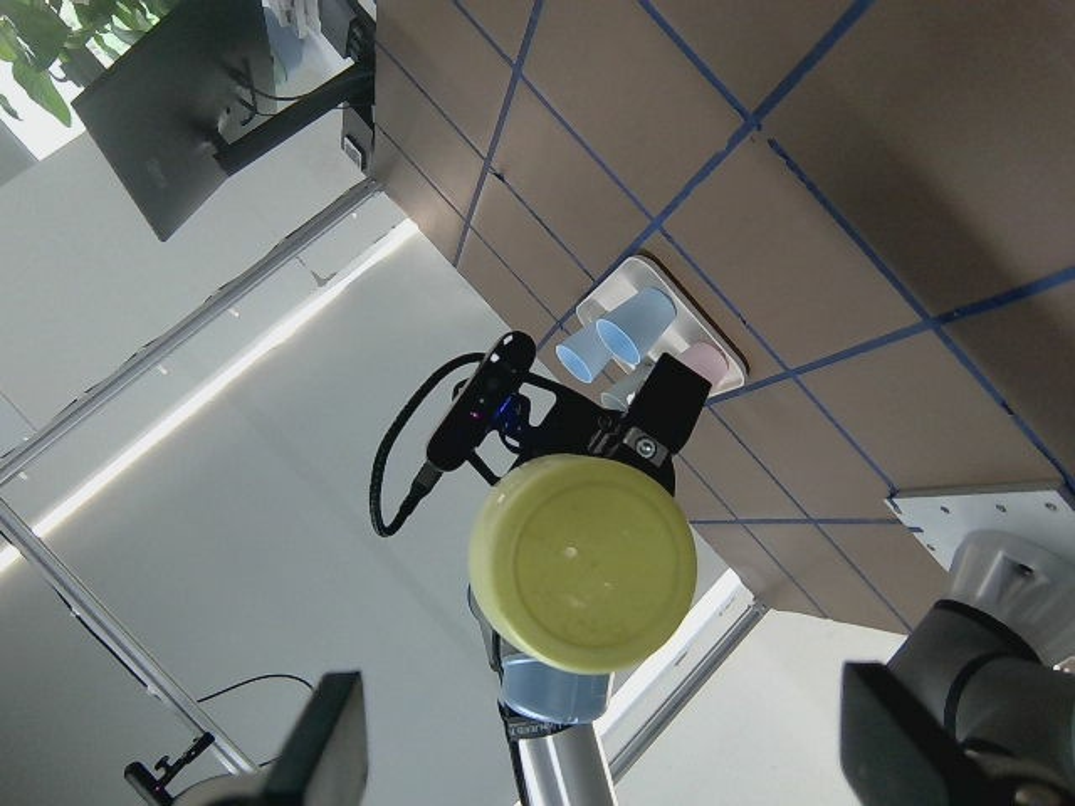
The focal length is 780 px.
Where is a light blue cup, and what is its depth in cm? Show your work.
Pixel: (629, 328)
Opposite edges: (610, 349), (665, 293)
Apparent size = √((665 − 610)² + (349 − 293)²) = 78 px
Actual size ≈ 10.2 cm
Depth = focal length × actual size / apparent size = 780 × 10.2 / 78 = 102.0 cm
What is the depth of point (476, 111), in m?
1.049
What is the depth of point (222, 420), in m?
2.595
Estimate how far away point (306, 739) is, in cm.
12.0
